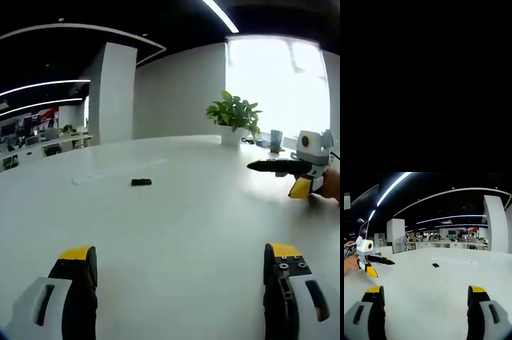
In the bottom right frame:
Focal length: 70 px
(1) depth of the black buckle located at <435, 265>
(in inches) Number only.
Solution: 13.7
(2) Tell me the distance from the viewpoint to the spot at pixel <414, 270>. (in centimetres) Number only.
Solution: 32.3
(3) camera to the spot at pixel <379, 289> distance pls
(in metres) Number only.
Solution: 0.085
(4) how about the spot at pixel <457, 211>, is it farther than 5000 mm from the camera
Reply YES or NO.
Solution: NO
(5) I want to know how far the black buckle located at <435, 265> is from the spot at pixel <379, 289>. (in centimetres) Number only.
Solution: 28.4
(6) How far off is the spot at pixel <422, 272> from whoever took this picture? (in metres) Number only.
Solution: 0.303
